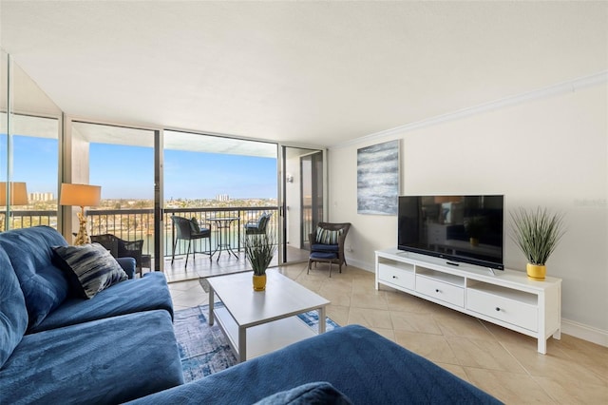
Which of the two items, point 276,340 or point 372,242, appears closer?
point 276,340

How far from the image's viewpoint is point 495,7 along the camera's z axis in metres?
1.45

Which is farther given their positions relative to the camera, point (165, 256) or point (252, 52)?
point (165, 256)

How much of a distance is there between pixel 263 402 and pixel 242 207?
5493 mm

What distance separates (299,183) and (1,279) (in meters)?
4.25

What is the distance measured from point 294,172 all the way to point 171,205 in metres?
2.52

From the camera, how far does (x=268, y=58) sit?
6.42 ft

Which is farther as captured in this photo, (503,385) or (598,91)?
(598,91)

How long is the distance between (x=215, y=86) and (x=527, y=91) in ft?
9.84

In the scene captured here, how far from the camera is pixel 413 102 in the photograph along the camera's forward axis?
2840 mm

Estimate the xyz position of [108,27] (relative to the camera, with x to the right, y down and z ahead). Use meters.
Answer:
(-1.21, -1.09, 1.61)

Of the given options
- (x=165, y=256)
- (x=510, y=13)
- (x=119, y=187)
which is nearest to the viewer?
(x=510, y=13)

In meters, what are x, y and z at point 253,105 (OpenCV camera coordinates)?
(-0.57, -1.09, 2.91)

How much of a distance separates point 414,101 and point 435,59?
87 centimetres

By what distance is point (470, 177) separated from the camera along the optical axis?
10.1ft

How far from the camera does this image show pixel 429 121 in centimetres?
344

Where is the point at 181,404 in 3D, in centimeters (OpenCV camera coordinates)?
(-39, 64, 83)

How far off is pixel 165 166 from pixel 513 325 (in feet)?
14.6

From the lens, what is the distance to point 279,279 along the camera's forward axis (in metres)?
2.59

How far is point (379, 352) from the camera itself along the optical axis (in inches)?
42.9

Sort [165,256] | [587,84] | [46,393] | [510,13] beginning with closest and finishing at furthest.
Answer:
1. [46,393]
2. [510,13]
3. [587,84]
4. [165,256]

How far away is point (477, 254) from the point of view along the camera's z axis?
2.67 metres

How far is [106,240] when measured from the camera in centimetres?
313
